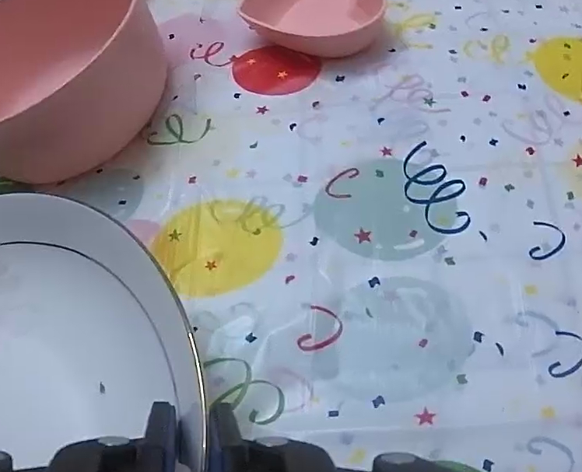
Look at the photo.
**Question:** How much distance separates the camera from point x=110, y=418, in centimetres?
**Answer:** 16.3 cm

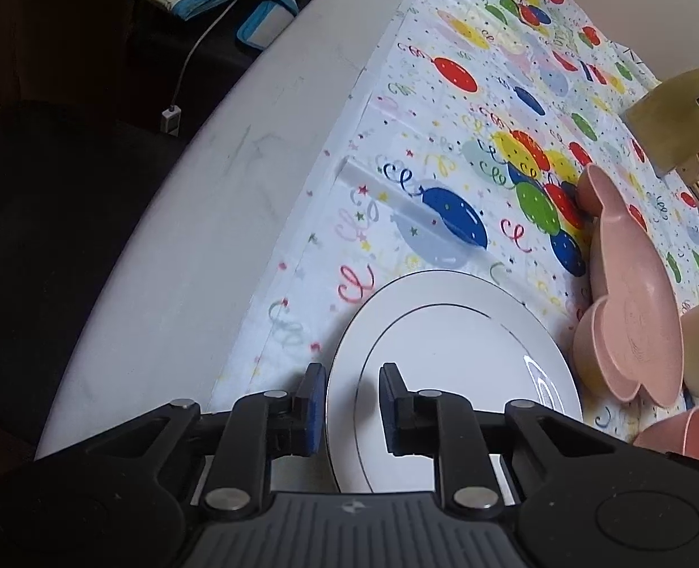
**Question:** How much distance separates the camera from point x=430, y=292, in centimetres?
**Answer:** 19.7 cm

